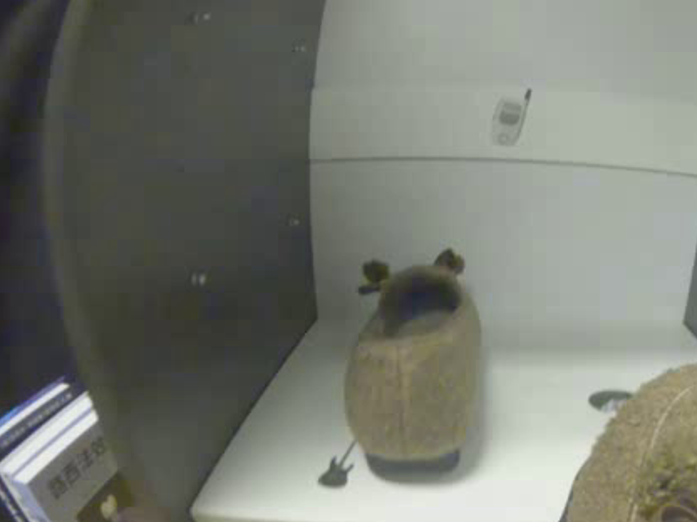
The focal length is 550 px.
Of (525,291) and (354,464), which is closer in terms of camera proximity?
(354,464)

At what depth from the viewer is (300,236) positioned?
46.3cm

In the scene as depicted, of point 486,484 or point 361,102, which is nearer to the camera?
point 486,484

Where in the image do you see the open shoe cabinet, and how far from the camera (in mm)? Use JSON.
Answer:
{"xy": [171, 176], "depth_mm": 256}

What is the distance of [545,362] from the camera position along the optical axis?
0.38m

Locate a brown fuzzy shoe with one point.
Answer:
[694, 511]

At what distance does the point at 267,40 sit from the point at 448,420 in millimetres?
300

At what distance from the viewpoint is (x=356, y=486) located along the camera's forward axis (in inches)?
9.60

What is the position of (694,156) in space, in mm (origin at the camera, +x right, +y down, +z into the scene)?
(280, -119, 399)

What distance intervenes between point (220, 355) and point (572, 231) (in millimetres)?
308

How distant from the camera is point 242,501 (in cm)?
24.0

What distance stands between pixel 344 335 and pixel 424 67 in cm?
26.5

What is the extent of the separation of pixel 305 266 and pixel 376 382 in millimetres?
242

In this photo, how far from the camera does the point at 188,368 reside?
0.883ft

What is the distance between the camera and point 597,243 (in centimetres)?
43.9

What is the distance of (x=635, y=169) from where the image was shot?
1.368ft

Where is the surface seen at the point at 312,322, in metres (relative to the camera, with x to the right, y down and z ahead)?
(-0.032, 0.060, 0.489)

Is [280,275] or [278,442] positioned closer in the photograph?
[278,442]

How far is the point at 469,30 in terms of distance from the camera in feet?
1.41
